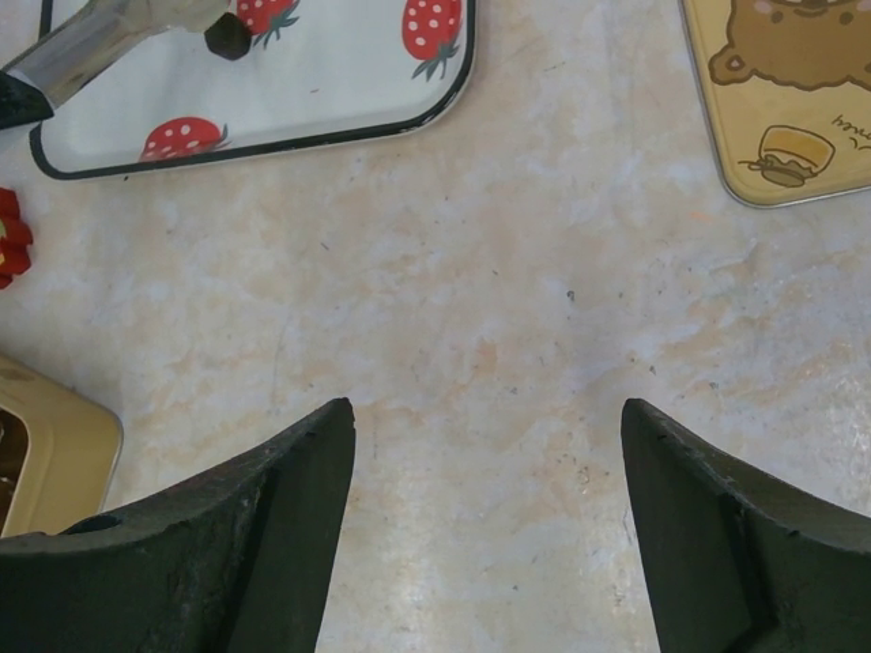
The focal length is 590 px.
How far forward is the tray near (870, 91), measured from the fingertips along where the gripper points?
The tray near (870, 91) is 17.0 cm ahead.
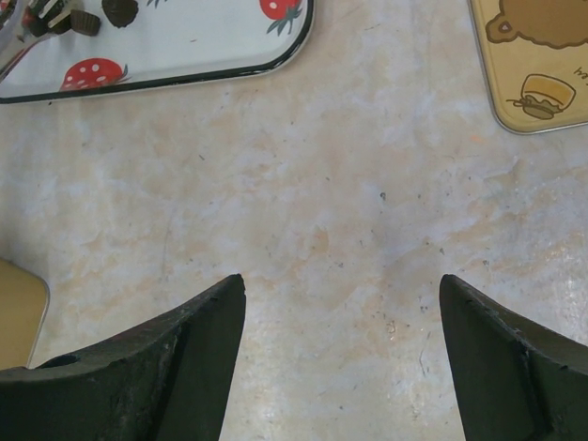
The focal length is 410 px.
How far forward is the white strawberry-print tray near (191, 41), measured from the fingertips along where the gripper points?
The white strawberry-print tray near (191, 41) is 26.2 cm ahead.
